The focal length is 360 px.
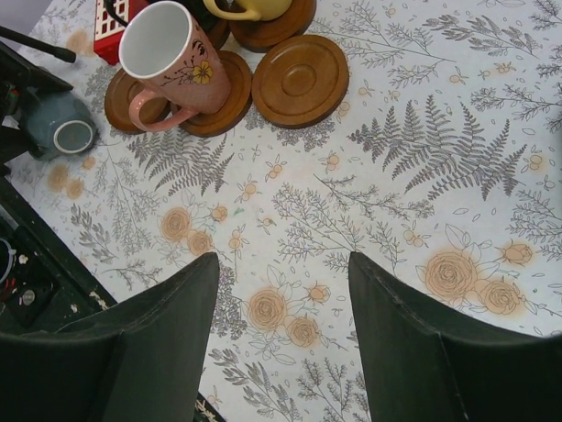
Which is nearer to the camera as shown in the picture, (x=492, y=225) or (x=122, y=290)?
(x=492, y=225)

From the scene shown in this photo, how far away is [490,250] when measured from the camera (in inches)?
11.80

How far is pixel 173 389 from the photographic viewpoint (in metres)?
0.09

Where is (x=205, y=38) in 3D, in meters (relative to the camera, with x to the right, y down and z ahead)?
(-0.073, -0.167, 0.348)

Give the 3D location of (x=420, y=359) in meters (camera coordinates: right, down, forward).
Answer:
(0.027, 0.029, 0.068)

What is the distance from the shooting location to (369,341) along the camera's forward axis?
11.0 centimetres

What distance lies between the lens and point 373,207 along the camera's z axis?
342 mm

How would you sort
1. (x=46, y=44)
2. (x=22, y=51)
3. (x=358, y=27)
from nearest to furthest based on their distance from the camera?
(x=358, y=27) → (x=46, y=44) → (x=22, y=51)

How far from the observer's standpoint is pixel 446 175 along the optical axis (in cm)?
32.6

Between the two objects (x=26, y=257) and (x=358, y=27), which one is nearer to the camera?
(x=358, y=27)

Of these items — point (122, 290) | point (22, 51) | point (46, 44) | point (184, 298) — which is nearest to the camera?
point (184, 298)

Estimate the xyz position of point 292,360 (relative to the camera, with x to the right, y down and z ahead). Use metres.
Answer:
(0.010, 0.139, 0.335)

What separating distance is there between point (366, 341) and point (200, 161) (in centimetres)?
34.6

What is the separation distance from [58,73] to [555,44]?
63.6 cm

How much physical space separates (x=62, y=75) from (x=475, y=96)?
0.56 meters

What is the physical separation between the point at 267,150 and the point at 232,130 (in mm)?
53

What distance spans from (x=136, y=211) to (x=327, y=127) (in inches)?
9.79

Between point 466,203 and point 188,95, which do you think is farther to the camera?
point 188,95

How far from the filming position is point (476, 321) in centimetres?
7.7

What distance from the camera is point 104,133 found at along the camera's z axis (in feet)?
1.60

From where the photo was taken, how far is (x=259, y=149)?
39.9 centimetres

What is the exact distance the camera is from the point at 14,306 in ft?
1.52

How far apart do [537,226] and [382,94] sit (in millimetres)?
185
